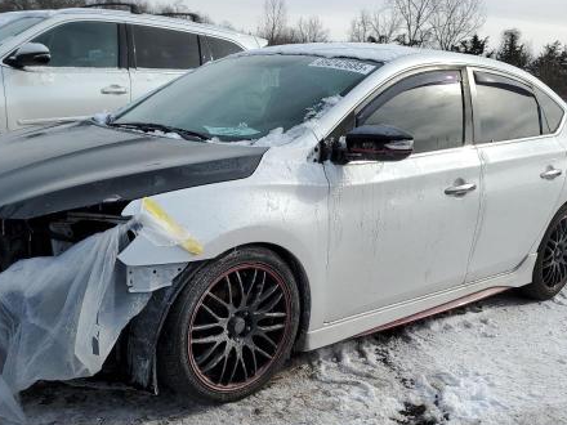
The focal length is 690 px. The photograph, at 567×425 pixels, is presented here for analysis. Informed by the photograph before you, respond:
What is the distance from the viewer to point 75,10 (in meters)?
6.57

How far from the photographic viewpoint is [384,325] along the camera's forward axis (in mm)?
3674

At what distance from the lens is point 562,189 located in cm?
470

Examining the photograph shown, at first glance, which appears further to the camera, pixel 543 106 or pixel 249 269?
pixel 543 106

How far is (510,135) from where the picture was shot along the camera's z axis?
4.36m

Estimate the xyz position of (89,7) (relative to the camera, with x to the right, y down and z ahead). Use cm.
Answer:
(-201, -212, 722)

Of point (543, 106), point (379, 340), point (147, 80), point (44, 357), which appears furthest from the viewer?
point (147, 80)

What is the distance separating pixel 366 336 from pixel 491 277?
3.07 ft

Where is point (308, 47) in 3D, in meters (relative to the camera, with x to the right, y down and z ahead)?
(0.15, -0.98, 4.21)

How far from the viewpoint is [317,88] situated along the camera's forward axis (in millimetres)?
3632

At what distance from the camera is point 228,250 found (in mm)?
2873

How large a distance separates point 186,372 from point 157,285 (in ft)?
1.39

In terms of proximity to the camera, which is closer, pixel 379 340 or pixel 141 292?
pixel 141 292

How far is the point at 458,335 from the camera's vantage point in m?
4.19

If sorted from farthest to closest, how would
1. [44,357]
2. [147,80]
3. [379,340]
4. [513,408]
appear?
[147,80]
[379,340]
[513,408]
[44,357]

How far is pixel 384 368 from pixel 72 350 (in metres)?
1.69

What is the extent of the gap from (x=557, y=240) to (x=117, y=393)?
325 centimetres

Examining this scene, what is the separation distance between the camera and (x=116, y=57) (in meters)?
6.80

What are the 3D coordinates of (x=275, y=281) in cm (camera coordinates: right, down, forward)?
(-4, 31, 309)

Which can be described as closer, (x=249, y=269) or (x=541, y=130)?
(x=249, y=269)

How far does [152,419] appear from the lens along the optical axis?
9.55ft

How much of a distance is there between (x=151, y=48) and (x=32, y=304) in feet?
15.7

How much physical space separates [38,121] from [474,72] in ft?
12.8
